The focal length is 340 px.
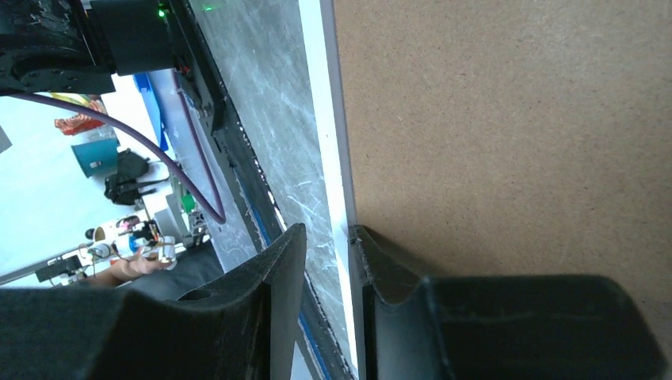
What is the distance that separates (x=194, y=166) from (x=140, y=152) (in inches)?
77.10

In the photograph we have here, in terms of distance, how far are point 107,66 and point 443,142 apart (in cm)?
30.6

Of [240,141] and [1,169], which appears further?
[1,169]

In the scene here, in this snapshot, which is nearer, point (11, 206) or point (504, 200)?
point (504, 200)

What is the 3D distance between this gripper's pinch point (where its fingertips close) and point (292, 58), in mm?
90

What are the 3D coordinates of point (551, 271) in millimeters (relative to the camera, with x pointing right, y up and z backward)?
(50, -20, -82)

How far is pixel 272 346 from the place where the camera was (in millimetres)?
81

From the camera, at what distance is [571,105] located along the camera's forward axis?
0.221ft

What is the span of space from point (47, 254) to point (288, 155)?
254.6 cm

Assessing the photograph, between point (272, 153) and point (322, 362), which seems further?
point (322, 362)

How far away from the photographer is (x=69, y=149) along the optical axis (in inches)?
85.57

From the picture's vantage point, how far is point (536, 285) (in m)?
0.03

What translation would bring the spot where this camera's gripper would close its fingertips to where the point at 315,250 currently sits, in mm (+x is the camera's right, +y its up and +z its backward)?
(-13, -24, -88)

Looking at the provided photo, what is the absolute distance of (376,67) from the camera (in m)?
0.11

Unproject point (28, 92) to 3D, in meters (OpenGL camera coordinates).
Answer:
(-0.248, 0.076, -0.268)

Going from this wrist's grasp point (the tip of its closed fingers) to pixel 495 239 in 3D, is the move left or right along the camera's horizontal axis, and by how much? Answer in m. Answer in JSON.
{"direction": "right", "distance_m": 0.047}

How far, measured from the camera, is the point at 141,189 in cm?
215.3

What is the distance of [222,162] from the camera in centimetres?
36.8

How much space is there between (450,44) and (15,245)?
276.1 cm

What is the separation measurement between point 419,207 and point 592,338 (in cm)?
8.5

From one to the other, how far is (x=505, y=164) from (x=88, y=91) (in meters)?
0.34

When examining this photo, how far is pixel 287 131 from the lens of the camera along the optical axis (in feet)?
0.69

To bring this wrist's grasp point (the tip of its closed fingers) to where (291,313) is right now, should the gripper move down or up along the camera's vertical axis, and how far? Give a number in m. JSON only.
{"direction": "down", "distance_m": 0.021}

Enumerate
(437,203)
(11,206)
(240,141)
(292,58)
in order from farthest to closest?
(11,206) > (240,141) > (292,58) > (437,203)

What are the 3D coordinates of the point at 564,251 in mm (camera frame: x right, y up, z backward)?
(51, -14, -78)

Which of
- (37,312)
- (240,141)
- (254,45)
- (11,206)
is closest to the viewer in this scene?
(37,312)

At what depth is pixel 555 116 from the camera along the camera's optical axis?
7.1 cm
